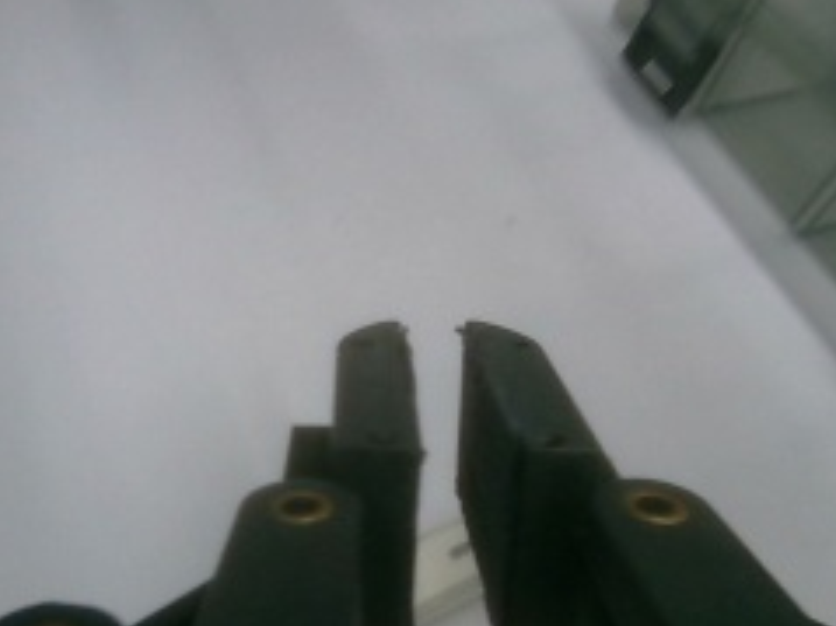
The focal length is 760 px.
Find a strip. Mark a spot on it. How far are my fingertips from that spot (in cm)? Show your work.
Where the fingertips would meet: at (422, 376), depth ≈ 11.2 cm
Strip: at (445, 571), depth ≈ 14.5 cm
Forward = object depth - fingertip depth = 14.5 - 11.2 = 3.3 cm
Right of the fingertips ≈ 0.7 cm
Down from the fingertips ≈ 3.9 cm
Total distance = √(forward² + right² + down²) = √(3.3² + 0.7² + 3.9²) = 5.2 cm
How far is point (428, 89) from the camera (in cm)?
22.1
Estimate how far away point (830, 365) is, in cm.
18.2
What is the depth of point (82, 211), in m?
0.184
